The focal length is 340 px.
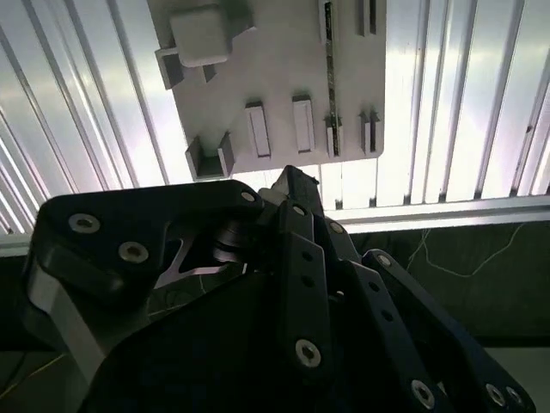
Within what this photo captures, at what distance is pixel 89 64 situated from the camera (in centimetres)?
33.5

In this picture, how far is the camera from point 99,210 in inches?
3.14

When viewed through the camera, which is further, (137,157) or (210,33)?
(137,157)

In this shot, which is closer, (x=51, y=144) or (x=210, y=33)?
(x=210, y=33)

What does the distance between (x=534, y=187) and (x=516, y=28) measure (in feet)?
0.58

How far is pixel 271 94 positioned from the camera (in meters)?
0.33

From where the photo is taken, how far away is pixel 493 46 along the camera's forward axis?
0.31 meters

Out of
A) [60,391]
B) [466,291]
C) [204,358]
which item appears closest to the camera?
[204,358]

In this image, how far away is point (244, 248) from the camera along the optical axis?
114 millimetres

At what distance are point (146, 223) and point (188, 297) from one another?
1.62m

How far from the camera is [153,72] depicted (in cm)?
33.6

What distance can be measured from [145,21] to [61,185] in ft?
0.74

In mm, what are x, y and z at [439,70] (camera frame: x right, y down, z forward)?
(158, -128, 323)

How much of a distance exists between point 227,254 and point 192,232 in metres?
0.02

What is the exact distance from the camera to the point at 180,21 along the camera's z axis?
182mm

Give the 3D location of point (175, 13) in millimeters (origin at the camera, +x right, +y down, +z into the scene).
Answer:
(-53, -102, 182)

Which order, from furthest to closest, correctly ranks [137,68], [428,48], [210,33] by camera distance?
[137,68] > [428,48] > [210,33]

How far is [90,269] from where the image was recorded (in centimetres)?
6.9

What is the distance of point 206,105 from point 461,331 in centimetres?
30.7

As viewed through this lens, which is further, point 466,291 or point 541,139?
point 466,291

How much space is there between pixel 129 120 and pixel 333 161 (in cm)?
22.4

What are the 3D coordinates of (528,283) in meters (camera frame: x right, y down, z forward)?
(1.157, 0.362, 1.531)

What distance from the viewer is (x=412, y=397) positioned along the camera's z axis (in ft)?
0.21
